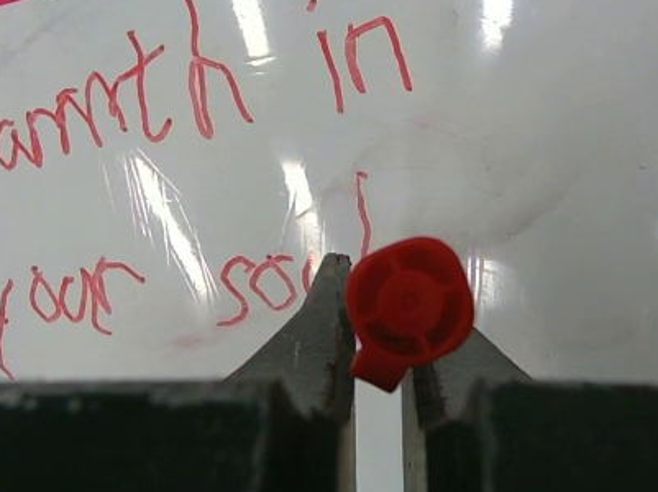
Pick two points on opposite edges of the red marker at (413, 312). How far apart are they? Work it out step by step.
Real span ≈ 1.5 cm
Endpoints: (349, 319), (473, 307)
Span in pixels = √((473 − 349)² + (319 − 307)²) = 125 px
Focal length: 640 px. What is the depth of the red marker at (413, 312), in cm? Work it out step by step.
Distance from the camera = focal length × real span ÷ span in pixels = 640 × 1.5 ÷ 125 = 7.7 cm
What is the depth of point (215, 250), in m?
0.233
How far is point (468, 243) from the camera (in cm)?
21.0
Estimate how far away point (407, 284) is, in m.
0.077
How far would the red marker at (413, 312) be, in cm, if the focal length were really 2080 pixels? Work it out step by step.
Distance from the camera = focal length × real span ÷ span in pixels = 2080 × 1.5 ÷ 125 = 25.0 cm
